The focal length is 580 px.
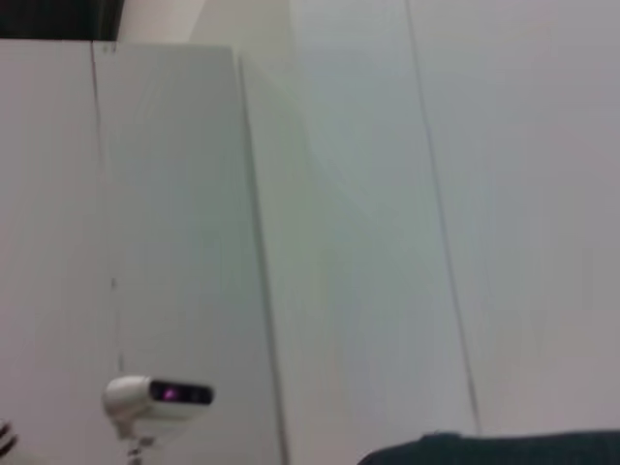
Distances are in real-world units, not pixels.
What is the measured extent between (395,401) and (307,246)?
0.351 metres

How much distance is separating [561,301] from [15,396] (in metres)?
1.094

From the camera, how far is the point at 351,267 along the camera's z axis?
964 mm

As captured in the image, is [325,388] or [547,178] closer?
[547,178]

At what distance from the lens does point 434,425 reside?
802 millimetres

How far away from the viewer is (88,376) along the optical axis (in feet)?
4.081

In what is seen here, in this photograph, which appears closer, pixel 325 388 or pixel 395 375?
pixel 395 375

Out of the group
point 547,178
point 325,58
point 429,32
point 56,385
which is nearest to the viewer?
point 547,178

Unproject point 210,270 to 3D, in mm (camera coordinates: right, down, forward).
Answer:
(-239, 82, 1327)

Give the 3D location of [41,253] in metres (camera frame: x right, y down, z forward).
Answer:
(-0.581, 0.040, 1.250)

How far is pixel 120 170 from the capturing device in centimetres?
131.2

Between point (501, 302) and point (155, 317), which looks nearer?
point (501, 302)

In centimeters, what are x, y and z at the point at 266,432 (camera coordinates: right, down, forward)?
(-11.0, 44.0, 130.9)

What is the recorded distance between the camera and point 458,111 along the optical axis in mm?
701

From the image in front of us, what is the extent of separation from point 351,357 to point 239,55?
2.530 feet

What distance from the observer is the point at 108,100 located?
4.358 feet

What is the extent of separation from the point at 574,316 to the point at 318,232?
55.4cm

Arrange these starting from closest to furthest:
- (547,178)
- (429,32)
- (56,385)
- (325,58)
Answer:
(547,178), (429,32), (325,58), (56,385)

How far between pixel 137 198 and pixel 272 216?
0.311 meters

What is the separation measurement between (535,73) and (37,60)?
1118 millimetres

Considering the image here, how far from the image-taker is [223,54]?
1.403 meters

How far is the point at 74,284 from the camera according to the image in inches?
49.49

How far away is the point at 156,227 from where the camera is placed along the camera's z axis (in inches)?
51.70
